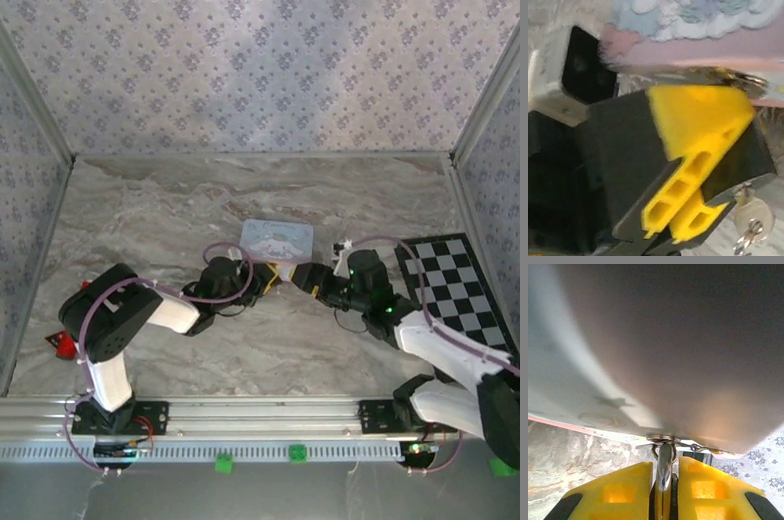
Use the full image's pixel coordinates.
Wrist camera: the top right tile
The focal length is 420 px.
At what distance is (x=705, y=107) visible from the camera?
161 mm

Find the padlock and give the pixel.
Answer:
[746, 169]

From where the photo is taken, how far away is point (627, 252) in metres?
0.167

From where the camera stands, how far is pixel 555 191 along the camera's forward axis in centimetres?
17.2

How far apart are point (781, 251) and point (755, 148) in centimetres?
9.3

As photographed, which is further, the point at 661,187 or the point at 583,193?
the point at 583,193

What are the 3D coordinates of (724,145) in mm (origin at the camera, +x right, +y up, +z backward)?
(27, -7, -162)

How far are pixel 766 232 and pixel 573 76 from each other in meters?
0.122

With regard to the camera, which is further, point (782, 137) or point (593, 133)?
point (782, 137)

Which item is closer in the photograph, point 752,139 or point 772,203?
point 752,139

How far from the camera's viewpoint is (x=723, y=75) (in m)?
0.167

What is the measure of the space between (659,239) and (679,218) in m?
0.014

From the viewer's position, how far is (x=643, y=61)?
0.193 metres

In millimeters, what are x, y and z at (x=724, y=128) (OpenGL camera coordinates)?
(26, 0, -156)

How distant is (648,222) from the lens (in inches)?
6.43

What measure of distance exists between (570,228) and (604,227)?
0.054ft

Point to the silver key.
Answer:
(755, 218)

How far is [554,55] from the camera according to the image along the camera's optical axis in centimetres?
21.8

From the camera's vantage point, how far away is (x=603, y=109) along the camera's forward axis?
7.11 inches
